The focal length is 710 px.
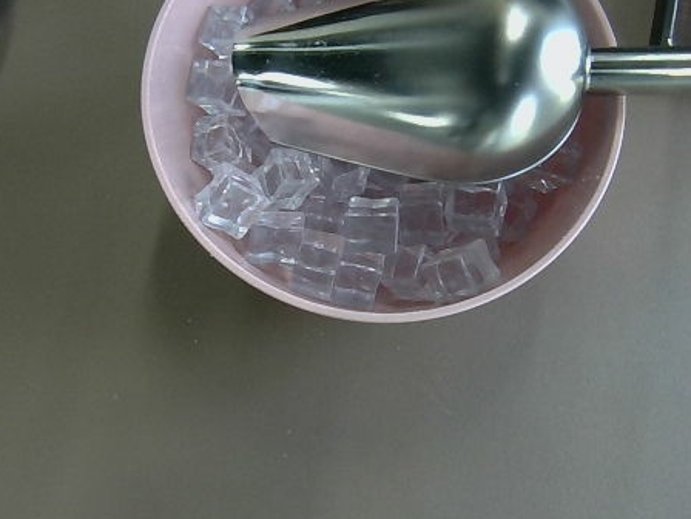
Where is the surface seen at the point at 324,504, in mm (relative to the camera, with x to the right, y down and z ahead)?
(-10, 122, 349)

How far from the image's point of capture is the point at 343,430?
0.358 metres

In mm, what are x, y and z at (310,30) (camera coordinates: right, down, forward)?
(-15, -97, 309)

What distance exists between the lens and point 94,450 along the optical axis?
35.3 centimetres

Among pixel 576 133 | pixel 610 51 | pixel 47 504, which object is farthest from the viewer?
pixel 47 504

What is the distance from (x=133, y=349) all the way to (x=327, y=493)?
4.89 inches

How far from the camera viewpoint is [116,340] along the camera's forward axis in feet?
1.205

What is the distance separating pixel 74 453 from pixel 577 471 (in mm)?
253

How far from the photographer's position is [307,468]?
13.90 inches

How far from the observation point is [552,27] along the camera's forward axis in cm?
28.6

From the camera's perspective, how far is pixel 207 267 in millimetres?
378

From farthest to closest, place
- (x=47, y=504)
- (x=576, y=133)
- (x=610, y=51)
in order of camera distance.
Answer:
(x=47, y=504) → (x=576, y=133) → (x=610, y=51)

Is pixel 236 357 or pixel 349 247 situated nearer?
pixel 349 247

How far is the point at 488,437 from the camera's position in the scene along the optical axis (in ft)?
1.178

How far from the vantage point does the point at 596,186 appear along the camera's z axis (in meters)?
0.296

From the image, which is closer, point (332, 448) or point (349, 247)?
point (349, 247)

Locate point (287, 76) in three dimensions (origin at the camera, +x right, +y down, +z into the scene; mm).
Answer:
(-25, -77, 306)

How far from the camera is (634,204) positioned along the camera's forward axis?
0.393 m

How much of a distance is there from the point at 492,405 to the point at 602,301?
0.265 feet

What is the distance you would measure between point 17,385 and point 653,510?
32.7 cm

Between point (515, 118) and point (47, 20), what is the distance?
281 mm

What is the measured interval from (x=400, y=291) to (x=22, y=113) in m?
0.239

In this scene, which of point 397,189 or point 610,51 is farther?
point 397,189
